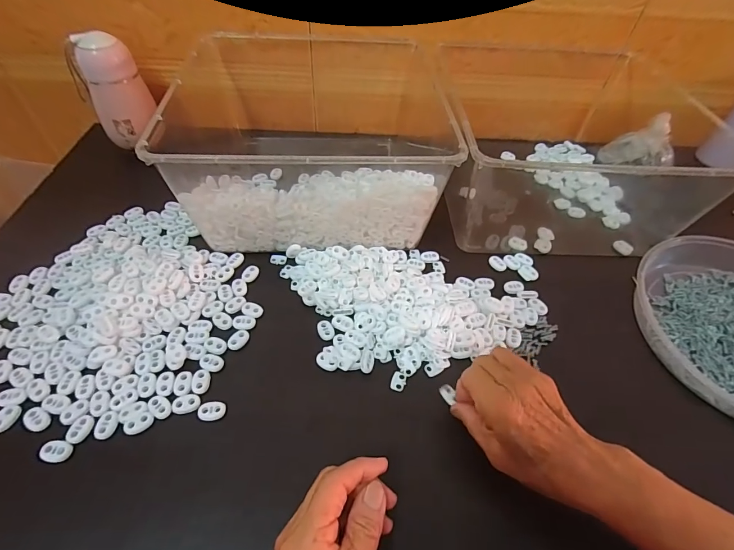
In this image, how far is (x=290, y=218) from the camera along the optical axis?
0.408 metres

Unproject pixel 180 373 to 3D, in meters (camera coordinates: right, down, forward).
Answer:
(-0.171, 0.091, 0.347)

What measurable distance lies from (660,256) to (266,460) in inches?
18.25

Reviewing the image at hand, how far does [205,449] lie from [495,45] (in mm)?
622

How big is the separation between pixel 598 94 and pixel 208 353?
0.683 meters

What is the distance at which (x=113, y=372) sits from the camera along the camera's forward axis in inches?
13.42

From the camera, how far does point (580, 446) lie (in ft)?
0.852

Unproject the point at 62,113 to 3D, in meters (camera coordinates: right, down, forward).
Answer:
(-0.509, -0.270, 0.631)

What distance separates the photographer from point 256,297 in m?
0.408

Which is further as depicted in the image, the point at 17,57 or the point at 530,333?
the point at 17,57

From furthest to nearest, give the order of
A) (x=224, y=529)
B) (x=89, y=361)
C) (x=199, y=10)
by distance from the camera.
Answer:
(x=199, y=10) > (x=89, y=361) > (x=224, y=529)

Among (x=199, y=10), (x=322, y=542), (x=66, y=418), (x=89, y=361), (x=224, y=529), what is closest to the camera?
(x=322, y=542)

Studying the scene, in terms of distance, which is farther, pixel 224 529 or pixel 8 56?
pixel 8 56

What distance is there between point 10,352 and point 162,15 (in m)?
0.458

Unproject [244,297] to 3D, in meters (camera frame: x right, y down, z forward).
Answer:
(-0.131, 0.024, 0.406)

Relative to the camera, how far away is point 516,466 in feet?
0.882

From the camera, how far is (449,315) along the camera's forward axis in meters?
0.386

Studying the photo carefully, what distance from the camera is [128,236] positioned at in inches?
17.72

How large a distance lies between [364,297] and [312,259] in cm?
8.4

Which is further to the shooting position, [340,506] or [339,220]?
[339,220]

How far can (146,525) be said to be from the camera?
277 millimetres

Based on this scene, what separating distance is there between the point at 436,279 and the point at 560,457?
218 millimetres

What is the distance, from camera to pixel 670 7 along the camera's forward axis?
0.515 meters
